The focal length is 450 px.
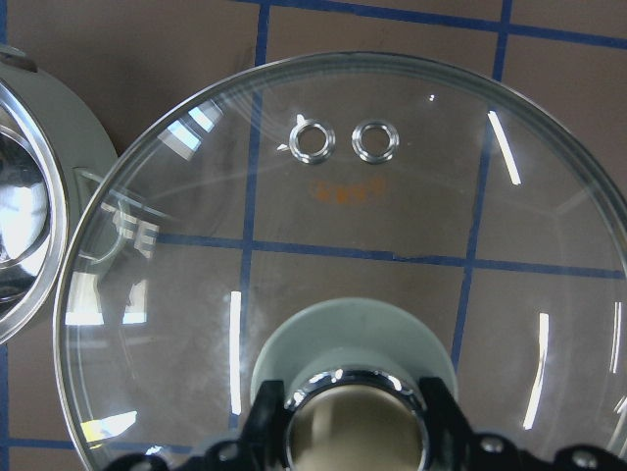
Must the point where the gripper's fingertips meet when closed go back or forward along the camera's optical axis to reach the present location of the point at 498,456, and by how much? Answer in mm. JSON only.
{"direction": "back", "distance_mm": 55}

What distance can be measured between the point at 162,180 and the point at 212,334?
108mm

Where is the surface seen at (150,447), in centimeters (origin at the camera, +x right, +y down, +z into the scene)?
(-8.3, 10.5, 22.1)

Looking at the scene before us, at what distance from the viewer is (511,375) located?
0.427 meters

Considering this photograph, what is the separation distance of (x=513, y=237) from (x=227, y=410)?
324 millimetres

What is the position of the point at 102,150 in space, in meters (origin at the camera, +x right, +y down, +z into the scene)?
(-0.183, -0.069, 0.381)

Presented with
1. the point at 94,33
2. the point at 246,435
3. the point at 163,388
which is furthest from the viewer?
the point at 94,33

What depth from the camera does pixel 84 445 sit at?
196mm

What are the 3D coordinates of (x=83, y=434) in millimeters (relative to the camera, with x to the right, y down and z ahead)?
(-104, 89, 198)

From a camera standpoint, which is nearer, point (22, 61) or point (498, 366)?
point (22, 61)

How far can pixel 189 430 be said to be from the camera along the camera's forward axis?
240 millimetres

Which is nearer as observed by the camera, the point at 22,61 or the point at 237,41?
the point at 22,61

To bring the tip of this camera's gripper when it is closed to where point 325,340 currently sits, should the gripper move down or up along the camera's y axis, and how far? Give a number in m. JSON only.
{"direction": "up", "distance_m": 0.025}

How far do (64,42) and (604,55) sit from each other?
1.728 feet

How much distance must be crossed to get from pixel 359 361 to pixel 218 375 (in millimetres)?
150

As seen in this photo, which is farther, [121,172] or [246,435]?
[121,172]

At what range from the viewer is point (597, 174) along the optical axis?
190 mm

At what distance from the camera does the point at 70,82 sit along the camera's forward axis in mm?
427

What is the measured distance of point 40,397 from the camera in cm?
47.6

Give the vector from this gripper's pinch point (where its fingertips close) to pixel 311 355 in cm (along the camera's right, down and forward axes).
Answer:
(-1.4, -2.0, -1.2)

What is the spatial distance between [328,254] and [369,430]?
0.277m

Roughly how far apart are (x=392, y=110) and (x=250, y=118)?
6.3cm

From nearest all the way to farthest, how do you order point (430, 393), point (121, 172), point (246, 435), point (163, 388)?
point (246, 435) → point (430, 393) → point (121, 172) → point (163, 388)

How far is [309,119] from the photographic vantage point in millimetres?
204

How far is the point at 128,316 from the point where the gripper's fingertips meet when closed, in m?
0.121

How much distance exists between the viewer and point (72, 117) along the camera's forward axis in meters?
0.358

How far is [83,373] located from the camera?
0.660ft
